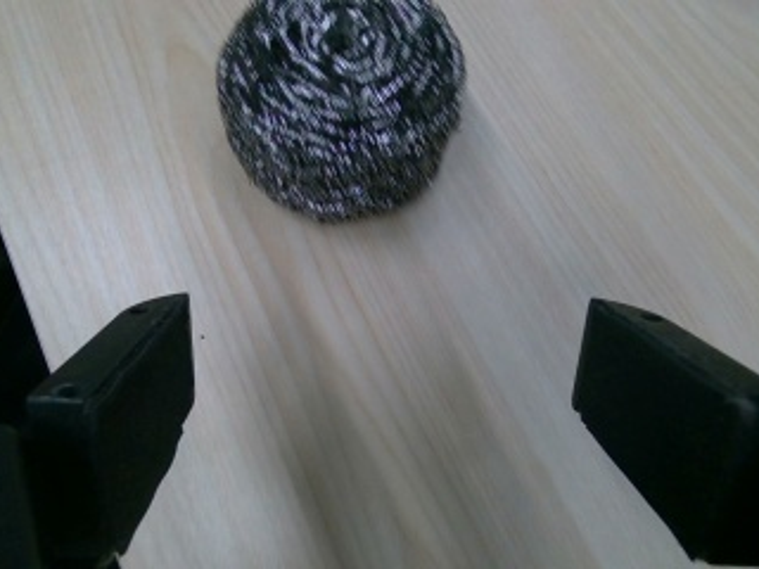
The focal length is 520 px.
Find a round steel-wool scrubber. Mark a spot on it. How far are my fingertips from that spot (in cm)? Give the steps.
Where the fingertips would meet: pixel (374, 314), depth ≈ 11.2 cm
Round steel-wool scrubber: pixel (342, 100), depth ≈ 11.7 cm
Forward = object depth - fingertip depth = 11.7 - 11.2 = 0.5 cm
Right of the fingertips ≈ -0.7 cm
Down from the fingertips ≈ -4.8 cm
Distance = √(forward² + right² + down²) = √(0.5² + (-0.7)² + (-4.8)²) = 4.9 cm
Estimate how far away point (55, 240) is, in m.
0.148
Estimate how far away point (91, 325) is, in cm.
14.3
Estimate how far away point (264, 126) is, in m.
0.121
